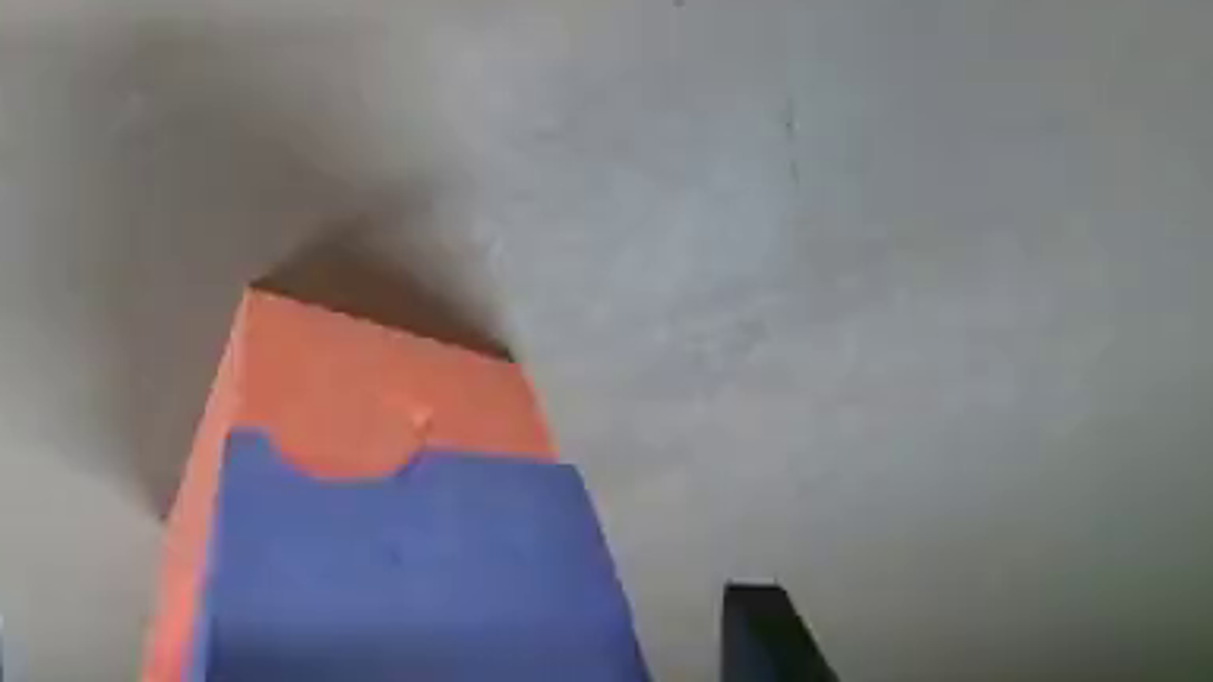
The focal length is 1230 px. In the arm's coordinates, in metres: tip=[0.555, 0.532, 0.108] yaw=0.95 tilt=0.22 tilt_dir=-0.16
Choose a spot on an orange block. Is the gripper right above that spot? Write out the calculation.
Orange block: at (352, 396)
Spot straight below the gripper: (369, 594)
Error right in the picture ~ 0.000 m
Error up in the picture ~ -0.003 m
Picture right, in the arm's axes = (cos(yaw), sin(yaw)) = (cos(0.95), sin(0.95)) = (0.582, 0.813)
Picture up, in the arm's axes = (-sin(yaw), cos(yaw)) = (-0.813, 0.582)
Move = error right * picture right + error up * picture up = 0.000 * (0.582, 0.813) + (-0.003) * (-0.813, 0.582) = (0.002, -0.002) m
New position = tip + move = (0.555, 0.532) + (0.002, -0.002) = (0.557, 0.530) m
Length of the move = sqrt(0.002**2 + (-0.002)**2) = 0.003 m
Lined up (within 0.02 m)? 0.003 < 0.02, so yes
